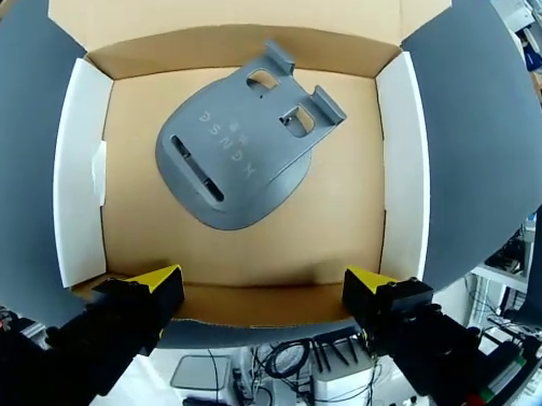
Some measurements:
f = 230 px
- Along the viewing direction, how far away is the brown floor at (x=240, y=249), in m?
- 0.124m
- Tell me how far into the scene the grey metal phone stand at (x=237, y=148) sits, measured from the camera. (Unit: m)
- 0.104m
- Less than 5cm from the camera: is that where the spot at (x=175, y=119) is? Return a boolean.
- false
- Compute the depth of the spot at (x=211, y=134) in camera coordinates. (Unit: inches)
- 4.0in
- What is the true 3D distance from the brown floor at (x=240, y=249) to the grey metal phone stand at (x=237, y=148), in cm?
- 5.5cm
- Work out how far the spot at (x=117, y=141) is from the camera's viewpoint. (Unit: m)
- 0.116m
